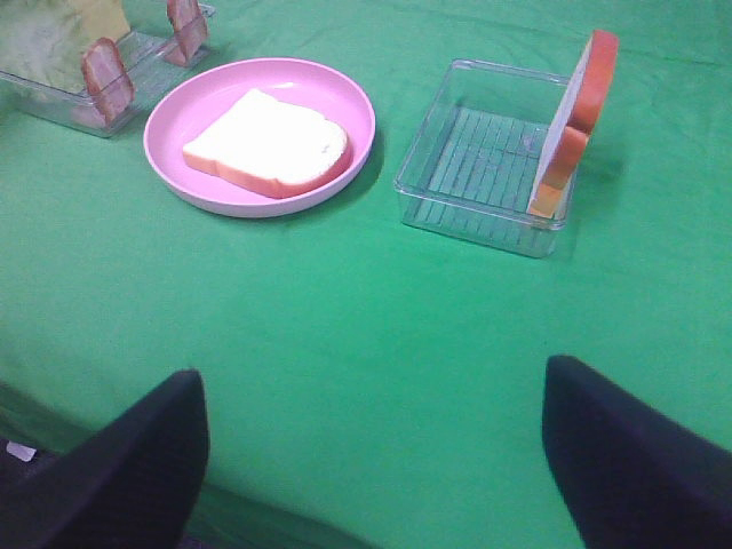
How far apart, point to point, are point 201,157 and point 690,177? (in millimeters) Approximately 429 mm.
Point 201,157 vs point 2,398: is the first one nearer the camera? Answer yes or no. No.
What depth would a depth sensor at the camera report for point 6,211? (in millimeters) Approximately 486 mm.
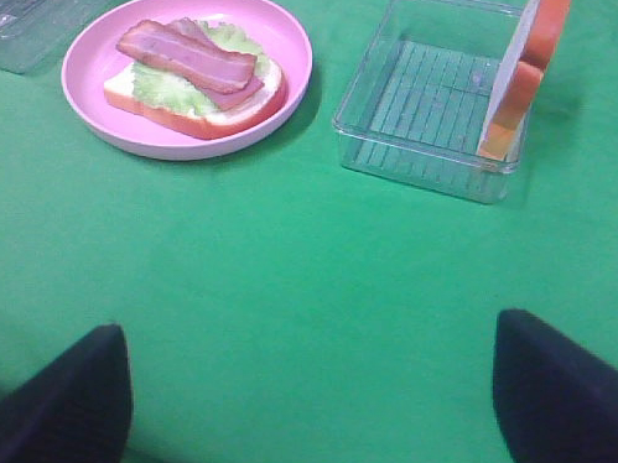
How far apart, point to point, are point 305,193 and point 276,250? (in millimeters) Approximately 55 mm.
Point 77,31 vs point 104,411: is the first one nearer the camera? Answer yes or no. No.
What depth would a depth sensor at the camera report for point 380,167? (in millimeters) Approximately 455 mm.
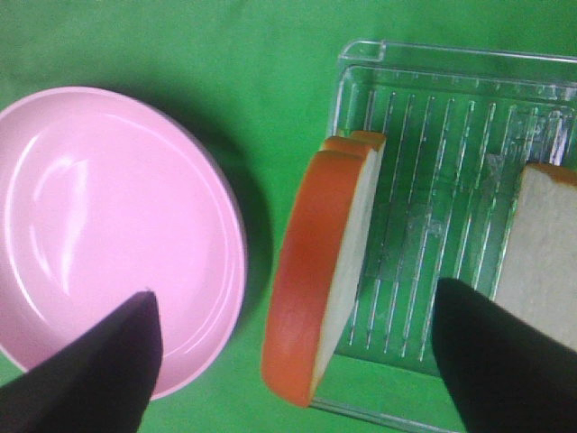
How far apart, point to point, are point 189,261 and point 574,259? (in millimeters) Approximately 227 mm.
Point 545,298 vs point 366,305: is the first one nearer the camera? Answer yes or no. Yes.
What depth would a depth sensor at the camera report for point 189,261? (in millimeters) Approximately 315 mm.
